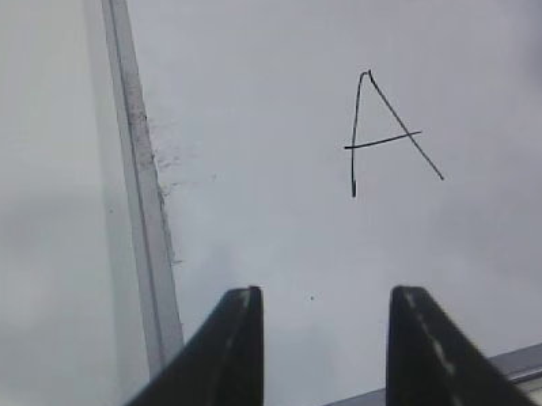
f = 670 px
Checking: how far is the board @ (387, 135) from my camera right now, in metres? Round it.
0.41 metres
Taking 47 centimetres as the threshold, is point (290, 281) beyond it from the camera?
no
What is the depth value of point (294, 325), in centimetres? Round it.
34 centimetres
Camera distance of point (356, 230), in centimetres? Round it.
37 centimetres
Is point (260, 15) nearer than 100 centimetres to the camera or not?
yes
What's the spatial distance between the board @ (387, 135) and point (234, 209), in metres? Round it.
0.11 metres
